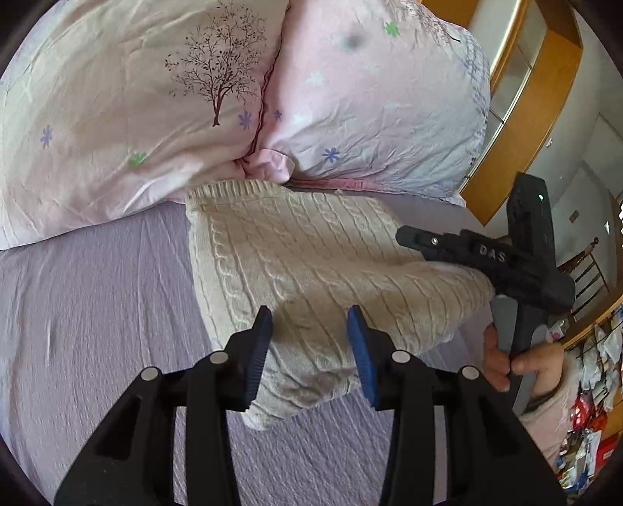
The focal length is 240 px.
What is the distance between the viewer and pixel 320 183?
351 mm

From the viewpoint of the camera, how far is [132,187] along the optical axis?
19.4 cm

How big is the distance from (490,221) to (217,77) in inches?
73.68

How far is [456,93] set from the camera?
25.2 cm

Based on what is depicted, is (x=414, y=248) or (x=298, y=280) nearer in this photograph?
(x=298, y=280)

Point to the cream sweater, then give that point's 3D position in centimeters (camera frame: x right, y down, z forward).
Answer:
[311,268], at (0.1, 0.9, 16.3)

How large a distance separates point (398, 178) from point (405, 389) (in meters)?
0.38

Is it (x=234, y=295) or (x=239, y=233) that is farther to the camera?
(x=239, y=233)

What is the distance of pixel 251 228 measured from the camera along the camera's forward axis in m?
0.20

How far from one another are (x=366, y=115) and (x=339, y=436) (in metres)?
0.34

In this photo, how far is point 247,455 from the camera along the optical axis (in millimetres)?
121

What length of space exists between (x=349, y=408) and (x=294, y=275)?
11.9cm

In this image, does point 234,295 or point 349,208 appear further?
point 349,208

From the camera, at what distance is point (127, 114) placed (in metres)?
0.14

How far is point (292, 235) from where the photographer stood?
210mm

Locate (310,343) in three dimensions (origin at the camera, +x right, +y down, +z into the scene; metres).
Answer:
(0.000, 0.046, 0.120)

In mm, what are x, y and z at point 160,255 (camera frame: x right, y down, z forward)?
(-149, 1, 205)

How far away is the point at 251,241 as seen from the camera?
0.18 metres
